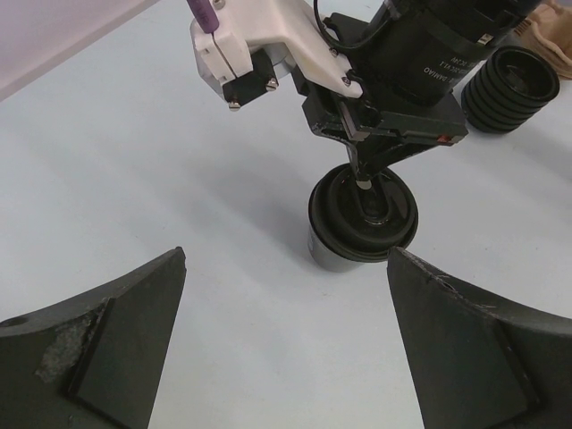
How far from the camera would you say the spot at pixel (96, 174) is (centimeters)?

around 39.2 cm

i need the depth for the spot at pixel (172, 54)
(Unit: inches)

around 18.7 in

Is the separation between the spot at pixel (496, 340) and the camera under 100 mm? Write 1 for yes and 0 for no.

1

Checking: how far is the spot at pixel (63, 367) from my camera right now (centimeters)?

around 7.0 cm

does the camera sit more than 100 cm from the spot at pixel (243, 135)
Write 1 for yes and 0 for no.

0

